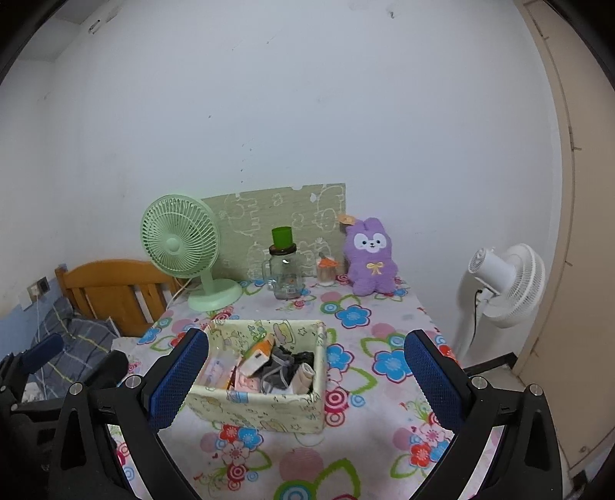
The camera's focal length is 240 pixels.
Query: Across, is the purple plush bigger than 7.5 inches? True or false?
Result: false
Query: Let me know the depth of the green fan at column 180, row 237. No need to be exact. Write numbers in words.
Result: nineteen inches
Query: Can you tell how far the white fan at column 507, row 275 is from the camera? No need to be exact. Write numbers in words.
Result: twenty-one inches
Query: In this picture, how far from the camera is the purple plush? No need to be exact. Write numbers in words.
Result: twenty-three inches
